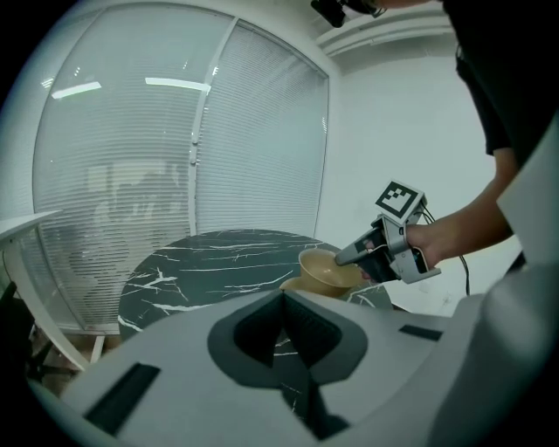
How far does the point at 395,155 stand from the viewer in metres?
0.794

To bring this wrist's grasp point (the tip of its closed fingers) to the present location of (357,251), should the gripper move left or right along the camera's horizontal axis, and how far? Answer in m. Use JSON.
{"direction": "right", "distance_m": 0.128}

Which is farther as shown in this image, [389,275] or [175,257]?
[175,257]

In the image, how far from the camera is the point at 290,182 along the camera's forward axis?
3.304 feet

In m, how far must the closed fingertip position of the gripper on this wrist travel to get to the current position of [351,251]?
0.163

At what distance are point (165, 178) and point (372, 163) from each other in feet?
4.750

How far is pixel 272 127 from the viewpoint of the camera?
0.803 meters

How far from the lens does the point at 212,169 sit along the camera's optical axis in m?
0.666

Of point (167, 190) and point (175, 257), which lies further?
point (167, 190)

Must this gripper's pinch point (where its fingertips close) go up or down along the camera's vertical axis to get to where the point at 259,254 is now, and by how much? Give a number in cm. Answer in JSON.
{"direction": "down", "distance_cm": 6.3}

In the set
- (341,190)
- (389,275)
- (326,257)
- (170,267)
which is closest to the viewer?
(389,275)

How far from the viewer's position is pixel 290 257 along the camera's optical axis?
0.475 metres

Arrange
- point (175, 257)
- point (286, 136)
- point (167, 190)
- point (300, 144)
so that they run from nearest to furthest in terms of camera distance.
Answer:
point (175, 257) < point (167, 190) < point (286, 136) < point (300, 144)

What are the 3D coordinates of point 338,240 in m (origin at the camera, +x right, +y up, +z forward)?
(0.556, -0.162, 1.180)

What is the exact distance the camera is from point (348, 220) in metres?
1.104

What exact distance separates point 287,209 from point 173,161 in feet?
2.708

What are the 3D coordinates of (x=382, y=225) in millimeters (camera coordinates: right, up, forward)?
(165, -4, 181)

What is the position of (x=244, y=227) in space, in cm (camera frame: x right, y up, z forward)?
(-23.7, -2.7, 86.0)

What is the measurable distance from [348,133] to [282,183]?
32.76 inches

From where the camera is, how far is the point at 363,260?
213mm

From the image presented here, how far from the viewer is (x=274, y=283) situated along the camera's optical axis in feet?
1.061

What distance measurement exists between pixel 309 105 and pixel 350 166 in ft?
2.198

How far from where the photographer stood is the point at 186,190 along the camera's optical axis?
601 mm

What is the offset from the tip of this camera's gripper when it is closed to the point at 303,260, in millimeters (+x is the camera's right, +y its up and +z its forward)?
(38, -19, 137)

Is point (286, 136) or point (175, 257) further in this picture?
point (286, 136)

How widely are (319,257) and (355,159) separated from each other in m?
1.150

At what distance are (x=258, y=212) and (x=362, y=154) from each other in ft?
3.360
